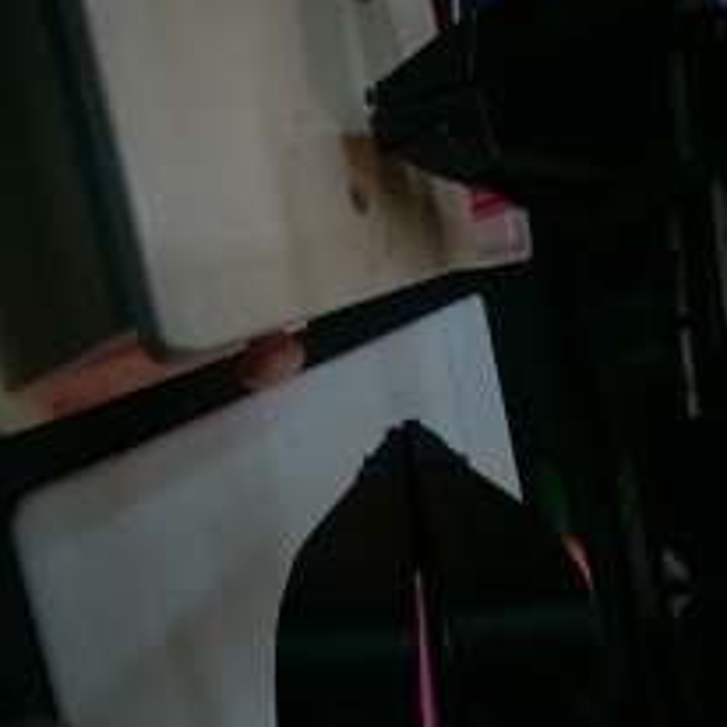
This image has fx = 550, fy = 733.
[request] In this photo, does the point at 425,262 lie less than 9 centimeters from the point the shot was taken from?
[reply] no
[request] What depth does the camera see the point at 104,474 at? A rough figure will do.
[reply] About 18 centimeters from the camera.
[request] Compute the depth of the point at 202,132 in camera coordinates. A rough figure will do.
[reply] The camera is 12 centimeters from the point at 202,132.
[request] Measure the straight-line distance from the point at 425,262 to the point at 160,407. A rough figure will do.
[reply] Looks like 11 centimeters.
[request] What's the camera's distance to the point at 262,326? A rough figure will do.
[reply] Somewhere near 13 centimeters.
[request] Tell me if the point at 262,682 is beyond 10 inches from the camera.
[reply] no
